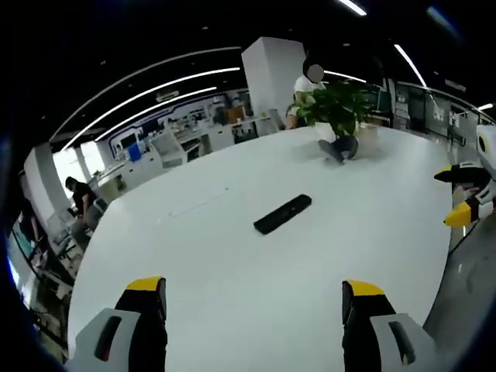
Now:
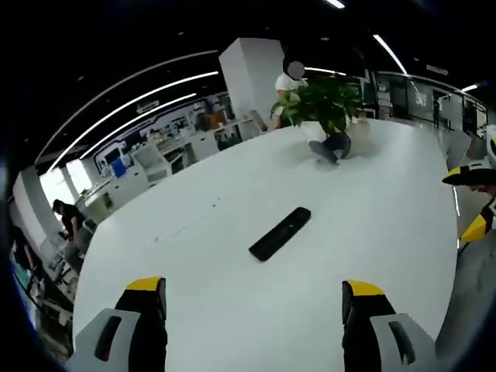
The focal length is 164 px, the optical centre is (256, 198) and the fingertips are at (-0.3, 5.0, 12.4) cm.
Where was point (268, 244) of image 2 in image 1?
[271, 221]
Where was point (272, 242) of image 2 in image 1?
[274, 220]
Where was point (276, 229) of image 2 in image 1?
[279, 210]
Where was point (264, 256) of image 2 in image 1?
[266, 231]
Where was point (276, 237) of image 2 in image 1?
[278, 216]
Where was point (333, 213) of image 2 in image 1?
[332, 203]
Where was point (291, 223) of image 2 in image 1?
[293, 206]
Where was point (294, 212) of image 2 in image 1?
[296, 198]
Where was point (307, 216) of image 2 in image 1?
[308, 202]
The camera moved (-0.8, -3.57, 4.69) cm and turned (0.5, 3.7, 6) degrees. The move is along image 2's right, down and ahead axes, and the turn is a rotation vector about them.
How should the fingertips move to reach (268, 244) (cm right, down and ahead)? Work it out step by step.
Match in image 1: (271, 221)
Lens distortion: small
With the camera's turn undone = (271, 221) rotated by (-0.5, -3.7, -6) degrees = (263, 221)
Shift in y = 221 - 244 = -23 px
Pixels from centre = 221 - 198 = 23 px
Depth = (focal length × move down - pixels from centre × move ahead) / shift = (164 × (-3.57) - 23 × 4.69) / (-23) = (-585.48 - 107.87) / (-23) = -693.35 / (-23) = 30.1 cm
Right of the camera ≈ 2.3 cm
Down from the camera ≈ 8.7 cm
Offset = (right, down, depth) - fingertips = (2.3, 8.7, 30.1) - (-0.3, 5.0, 12.4) = (2.6, 3.7, 17.7) cm
Between the fingers? no
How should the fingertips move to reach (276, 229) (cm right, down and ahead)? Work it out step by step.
Match in image 1: (279, 210)
Lens distortion: small
With the camera's turn undone = (279, 210) rotated by (-0.5, -3.7, -6) degrees = (270, 209)
Shift in y = 209 - 229 = -20 px
Pixels from centre = 209 - 198 = 11 px
Depth = (focal length × move down - pixels from centre × move ahead) / shift = (164 × (-3.57) - 11 × 4.69) / (-20) = (-585.48 - 51.59) / (-20) = -637.07 / (-20) = 31.9 cm
Right of the camera = (x - centre x) × depth / focal length = (276 - 256) × 31.9 / 164 = 3.9 cm
Down from the camera = (y - centre y) × depth / focal length = (229 - 198) × 31.9 / 164 = 6.0 cm
Offset = (right, down, depth) - fingertips = (3.9, 6.0, 31.9) - (-0.3, 5.0, 12.4) = (4.2, 1.0, 19.5) cm
Between the fingers? no
